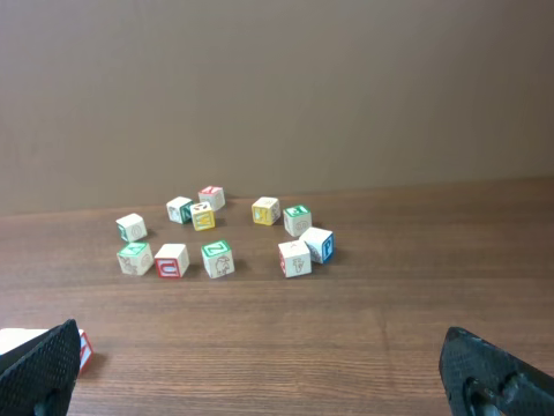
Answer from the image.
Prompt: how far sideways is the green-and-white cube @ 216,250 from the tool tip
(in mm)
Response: left 54 mm

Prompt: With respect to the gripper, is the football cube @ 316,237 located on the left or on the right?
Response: right

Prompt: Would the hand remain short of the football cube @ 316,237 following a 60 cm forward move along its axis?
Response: no

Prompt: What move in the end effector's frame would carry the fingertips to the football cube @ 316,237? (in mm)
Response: right 64 mm; down 145 mm; forward 316 mm

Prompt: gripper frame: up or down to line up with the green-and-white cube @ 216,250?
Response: down

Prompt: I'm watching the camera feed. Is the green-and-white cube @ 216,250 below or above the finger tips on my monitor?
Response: above

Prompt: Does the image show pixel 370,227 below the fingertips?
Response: no

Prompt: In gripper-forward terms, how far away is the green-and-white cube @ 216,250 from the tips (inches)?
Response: 12.2 in

